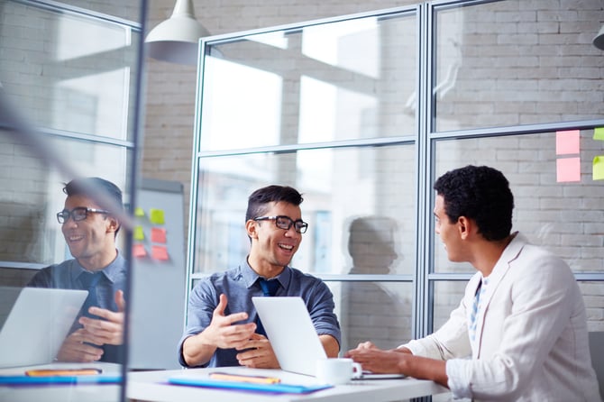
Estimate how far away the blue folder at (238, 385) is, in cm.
159.1
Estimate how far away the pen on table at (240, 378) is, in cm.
170.6
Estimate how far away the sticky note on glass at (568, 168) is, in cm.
273.4
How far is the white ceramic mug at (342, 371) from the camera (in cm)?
172.0
